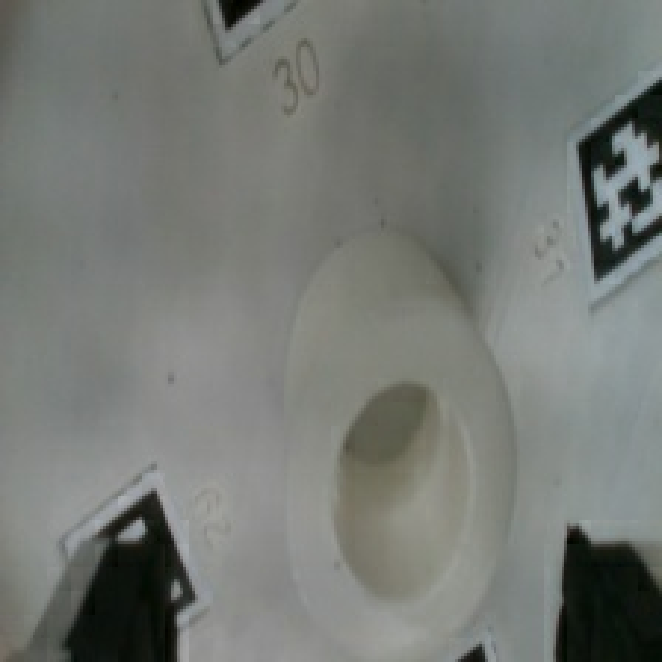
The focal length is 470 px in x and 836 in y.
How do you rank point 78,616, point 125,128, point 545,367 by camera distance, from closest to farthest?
point 78,616, point 125,128, point 545,367

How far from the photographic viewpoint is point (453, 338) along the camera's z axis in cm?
7.8

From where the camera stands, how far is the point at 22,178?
3.56 inches

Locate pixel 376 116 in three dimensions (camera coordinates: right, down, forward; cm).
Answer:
(0.8, -2.4, 9.6)

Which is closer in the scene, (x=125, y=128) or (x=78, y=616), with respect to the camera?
(x=78, y=616)

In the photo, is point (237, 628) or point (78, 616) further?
point (237, 628)

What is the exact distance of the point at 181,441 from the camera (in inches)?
4.21

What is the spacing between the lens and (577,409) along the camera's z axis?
115mm

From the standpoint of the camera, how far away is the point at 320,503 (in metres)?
0.082

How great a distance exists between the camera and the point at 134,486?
108 mm

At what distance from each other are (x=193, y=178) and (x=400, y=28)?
0.045m

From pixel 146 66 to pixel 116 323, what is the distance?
31 mm

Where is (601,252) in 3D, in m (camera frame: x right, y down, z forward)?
(0.060, -0.009, 0.106)

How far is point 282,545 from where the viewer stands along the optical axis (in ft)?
0.377

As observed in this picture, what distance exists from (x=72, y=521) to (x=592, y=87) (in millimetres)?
127

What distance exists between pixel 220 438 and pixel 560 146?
83mm

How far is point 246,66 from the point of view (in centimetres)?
9.1

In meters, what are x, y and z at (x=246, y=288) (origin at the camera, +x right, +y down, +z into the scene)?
(-0.019, -0.005, 0.101)

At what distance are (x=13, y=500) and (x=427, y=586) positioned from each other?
92mm

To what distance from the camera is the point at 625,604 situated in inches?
2.70

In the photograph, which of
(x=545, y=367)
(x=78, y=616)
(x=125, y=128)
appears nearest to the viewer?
(x=78, y=616)

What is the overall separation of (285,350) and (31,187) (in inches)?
2.09
